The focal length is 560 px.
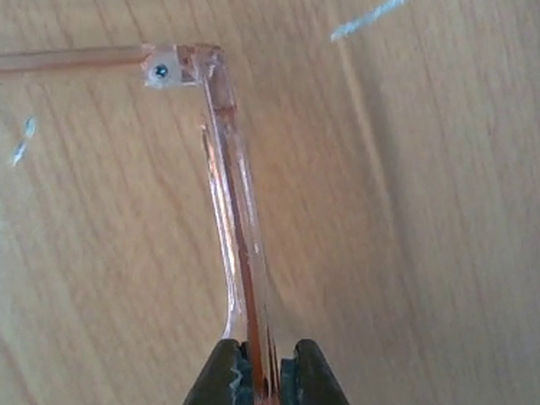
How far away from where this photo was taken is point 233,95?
120 millimetres

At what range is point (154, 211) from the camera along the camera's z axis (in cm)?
12.1

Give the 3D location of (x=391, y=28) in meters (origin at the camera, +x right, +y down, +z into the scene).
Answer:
(0.027, -0.038, 0.122)

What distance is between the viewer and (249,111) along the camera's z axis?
4.75 inches

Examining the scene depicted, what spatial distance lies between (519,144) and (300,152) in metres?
0.052

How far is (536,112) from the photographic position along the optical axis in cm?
13.0

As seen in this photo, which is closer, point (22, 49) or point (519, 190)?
point (22, 49)

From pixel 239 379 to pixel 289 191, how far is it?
0.181ft

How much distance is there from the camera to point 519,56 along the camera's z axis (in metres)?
0.128

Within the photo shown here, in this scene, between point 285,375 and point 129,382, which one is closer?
point 285,375

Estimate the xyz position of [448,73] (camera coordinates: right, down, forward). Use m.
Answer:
(0.040, -0.029, 0.126)

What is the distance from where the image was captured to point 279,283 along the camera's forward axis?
0.421ft

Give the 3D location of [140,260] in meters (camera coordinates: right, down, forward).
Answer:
(-0.028, 0.013, 0.123)

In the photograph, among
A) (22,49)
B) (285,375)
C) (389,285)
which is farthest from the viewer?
(389,285)

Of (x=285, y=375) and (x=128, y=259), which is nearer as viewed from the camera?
(x=285, y=375)

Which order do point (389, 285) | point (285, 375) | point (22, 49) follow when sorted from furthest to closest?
point (389, 285), point (22, 49), point (285, 375)

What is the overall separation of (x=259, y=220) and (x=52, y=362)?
5.5 centimetres

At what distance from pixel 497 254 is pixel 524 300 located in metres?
0.014

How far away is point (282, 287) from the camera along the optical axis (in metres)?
0.129

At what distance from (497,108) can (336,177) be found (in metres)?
0.041

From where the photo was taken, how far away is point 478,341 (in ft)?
0.453

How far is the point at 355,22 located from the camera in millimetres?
121

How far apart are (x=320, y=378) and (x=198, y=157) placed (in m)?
0.059
